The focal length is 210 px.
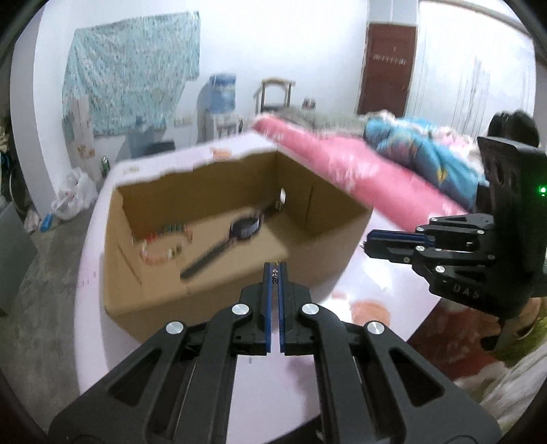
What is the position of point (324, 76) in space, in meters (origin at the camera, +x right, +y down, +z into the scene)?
(0.629, -1.780, 2.162)

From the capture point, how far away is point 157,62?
122.5cm

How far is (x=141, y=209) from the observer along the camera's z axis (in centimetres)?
28.0

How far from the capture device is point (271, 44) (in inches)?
64.06

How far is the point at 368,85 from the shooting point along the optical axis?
2407mm

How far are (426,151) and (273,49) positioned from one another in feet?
6.502

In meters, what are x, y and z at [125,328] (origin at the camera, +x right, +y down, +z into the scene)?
(-0.121, 0.091, 0.120)

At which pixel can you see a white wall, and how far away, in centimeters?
[274, 44], 164.2 centimeters

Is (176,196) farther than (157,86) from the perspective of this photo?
No

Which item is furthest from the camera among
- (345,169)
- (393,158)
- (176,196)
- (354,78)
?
(354,78)

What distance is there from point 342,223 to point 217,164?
0.211m

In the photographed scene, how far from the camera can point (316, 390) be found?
0.163 m

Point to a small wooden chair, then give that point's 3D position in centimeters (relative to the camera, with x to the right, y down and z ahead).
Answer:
[275,92], at (0.7, -135.7, 200.0)

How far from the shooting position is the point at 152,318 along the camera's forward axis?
128 millimetres

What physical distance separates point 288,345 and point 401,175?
626mm

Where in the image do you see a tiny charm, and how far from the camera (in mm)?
(274,272), 115 mm

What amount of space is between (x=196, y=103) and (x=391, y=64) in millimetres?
2547

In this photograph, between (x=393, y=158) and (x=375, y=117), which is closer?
(x=393, y=158)

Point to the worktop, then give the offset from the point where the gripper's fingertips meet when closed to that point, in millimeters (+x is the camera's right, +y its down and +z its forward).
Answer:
(383, 283), offset (165, 67, 148)

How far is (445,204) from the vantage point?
0.435 meters

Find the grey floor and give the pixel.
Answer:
(38,273)

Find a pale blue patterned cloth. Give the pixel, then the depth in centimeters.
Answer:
[133, 68], 113.3 centimeters

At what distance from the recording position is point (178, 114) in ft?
5.402
